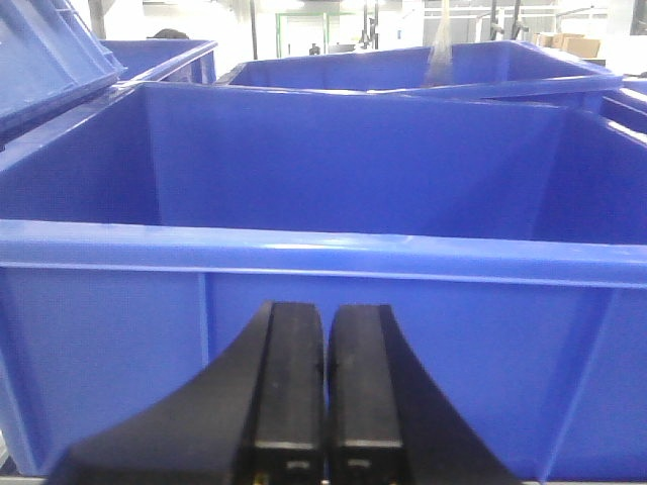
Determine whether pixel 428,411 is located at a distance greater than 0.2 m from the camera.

no

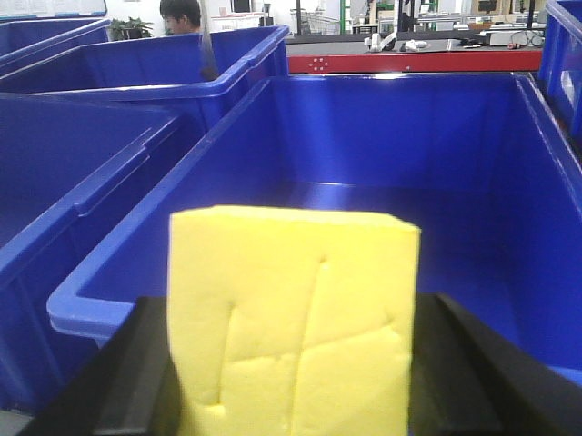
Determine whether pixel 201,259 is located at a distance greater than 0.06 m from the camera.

yes

